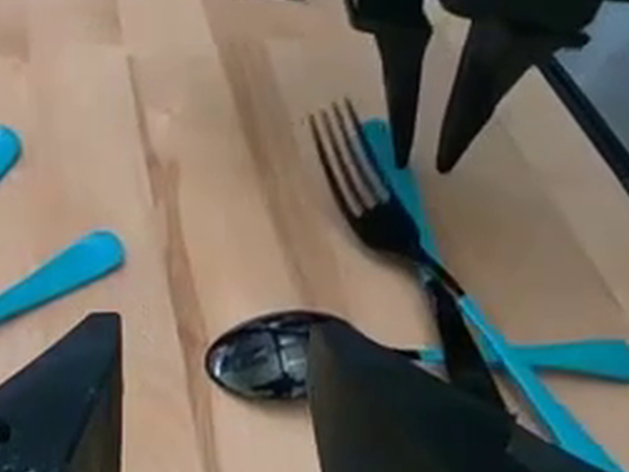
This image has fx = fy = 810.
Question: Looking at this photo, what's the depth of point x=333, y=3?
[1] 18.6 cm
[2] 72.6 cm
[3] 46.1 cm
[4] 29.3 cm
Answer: [3]

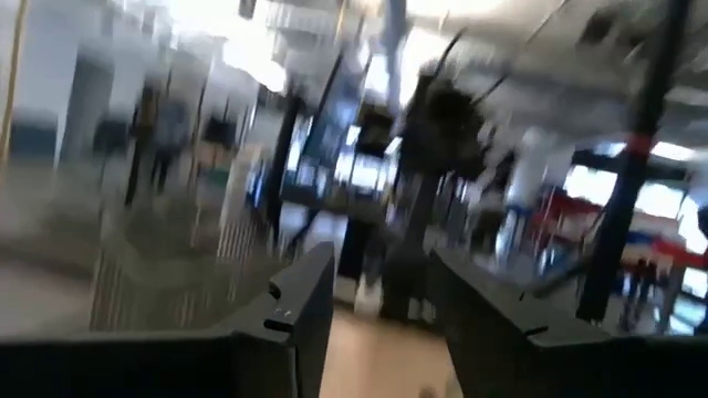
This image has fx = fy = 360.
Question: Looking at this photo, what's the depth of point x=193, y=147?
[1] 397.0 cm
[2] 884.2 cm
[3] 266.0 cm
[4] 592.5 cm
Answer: [1]

